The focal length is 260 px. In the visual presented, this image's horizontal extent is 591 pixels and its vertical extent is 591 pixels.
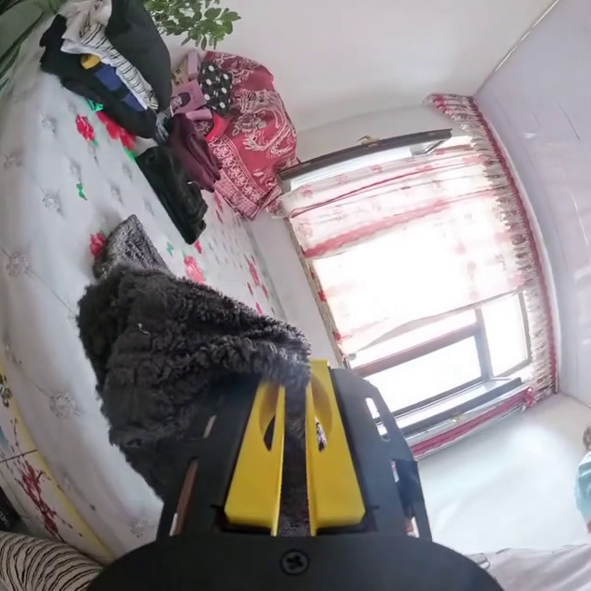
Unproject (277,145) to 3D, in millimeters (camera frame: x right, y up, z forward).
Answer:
(-129, 1074, 1760)

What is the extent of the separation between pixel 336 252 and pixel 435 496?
238.7 centimetres

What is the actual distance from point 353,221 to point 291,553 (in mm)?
2542

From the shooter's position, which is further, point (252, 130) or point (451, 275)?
point (451, 275)

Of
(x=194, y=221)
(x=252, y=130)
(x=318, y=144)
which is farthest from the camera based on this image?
(x=318, y=144)

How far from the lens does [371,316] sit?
2.444 m

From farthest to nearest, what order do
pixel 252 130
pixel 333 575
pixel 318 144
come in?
pixel 318 144, pixel 252 130, pixel 333 575

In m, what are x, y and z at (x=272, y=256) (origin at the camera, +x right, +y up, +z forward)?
(-0.206, 0.357, 2.413)

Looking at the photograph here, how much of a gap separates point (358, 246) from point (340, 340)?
0.907 m

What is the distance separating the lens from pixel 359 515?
50 millimetres

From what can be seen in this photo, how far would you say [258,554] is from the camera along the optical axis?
0.036 metres

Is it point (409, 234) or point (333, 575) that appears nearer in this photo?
point (333, 575)

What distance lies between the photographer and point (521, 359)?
2443mm

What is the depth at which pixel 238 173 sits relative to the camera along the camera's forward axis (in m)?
1.788

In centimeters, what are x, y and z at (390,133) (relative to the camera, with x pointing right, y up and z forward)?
(79.3, 145.5, 204.5)

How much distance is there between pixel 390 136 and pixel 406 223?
0.809m

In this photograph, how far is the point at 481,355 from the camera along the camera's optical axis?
2.553 m

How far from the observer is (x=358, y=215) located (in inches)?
94.44

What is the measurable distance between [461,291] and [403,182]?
3.912 ft

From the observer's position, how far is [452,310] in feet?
7.840

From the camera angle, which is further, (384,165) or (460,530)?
(384,165)

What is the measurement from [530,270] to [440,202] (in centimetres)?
121.0

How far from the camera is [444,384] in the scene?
2637 mm
